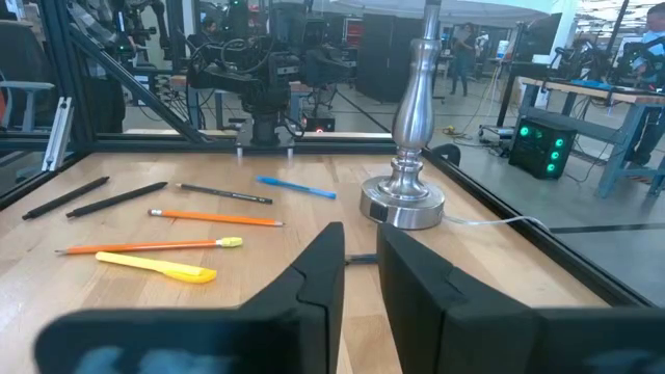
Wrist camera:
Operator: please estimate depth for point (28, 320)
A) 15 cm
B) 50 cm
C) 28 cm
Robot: C) 28 cm
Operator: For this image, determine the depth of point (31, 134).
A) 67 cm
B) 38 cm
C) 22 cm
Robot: A) 67 cm
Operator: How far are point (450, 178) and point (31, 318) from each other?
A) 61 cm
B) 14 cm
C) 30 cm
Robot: A) 61 cm
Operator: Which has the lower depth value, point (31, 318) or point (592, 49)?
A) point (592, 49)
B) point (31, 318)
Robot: B) point (31, 318)
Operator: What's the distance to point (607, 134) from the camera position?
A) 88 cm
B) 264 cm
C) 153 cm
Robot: B) 264 cm
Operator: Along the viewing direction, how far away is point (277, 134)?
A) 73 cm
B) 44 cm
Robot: A) 73 cm
